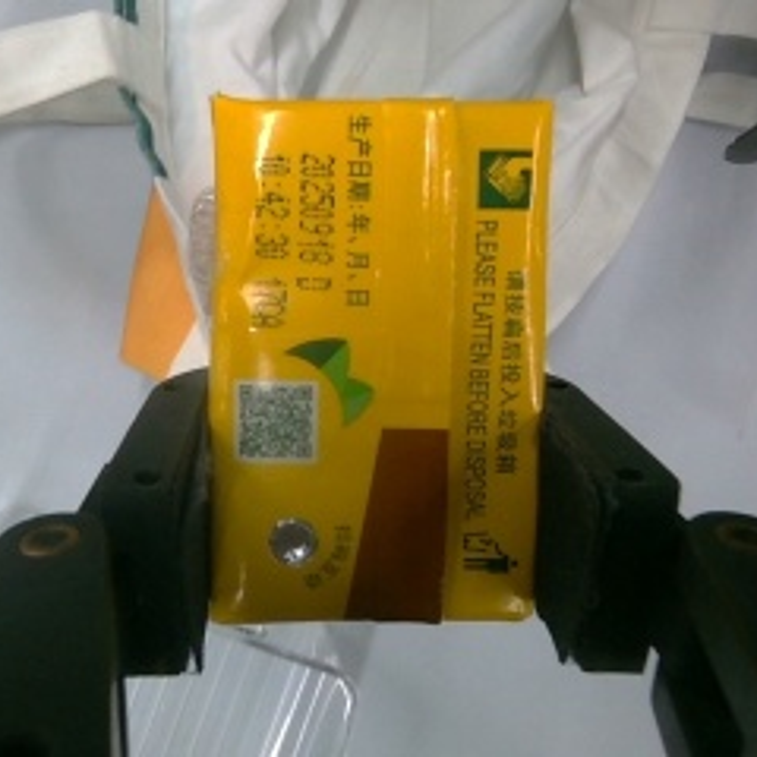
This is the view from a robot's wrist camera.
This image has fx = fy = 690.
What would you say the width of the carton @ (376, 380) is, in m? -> 0.042m
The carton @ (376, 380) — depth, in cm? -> 8.5cm
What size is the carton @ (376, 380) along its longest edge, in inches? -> 2.5in
